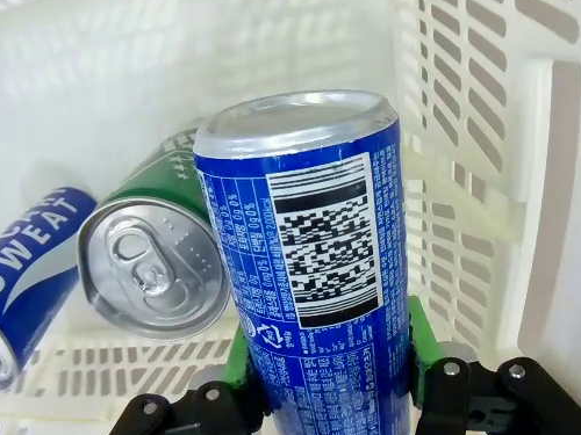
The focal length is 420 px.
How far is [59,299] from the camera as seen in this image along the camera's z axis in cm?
19.3

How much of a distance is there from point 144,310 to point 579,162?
13.4cm

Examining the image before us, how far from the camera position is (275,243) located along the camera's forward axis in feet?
0.31

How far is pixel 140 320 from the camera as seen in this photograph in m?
0.13

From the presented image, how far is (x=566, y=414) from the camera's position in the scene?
0.08 metres

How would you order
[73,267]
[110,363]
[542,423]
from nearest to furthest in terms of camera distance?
[542,423] < [73,267] < [110,363]

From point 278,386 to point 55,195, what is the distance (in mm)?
202

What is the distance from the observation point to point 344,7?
215 millimetres

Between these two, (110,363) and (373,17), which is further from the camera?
(110,363)

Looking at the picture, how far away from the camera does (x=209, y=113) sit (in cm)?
23.7

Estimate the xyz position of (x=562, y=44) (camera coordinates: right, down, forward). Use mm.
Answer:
(67, -44, 83)

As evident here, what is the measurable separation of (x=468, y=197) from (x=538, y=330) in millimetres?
67

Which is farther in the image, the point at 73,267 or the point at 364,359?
the point at 73,267

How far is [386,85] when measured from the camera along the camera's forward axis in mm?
232

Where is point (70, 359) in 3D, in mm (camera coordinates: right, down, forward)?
(-161, 102, 266)

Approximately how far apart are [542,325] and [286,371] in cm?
7.9

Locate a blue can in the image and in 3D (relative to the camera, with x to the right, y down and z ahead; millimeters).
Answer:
(308, 287), at (4, 16, 97)

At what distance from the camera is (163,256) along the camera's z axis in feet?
0.40
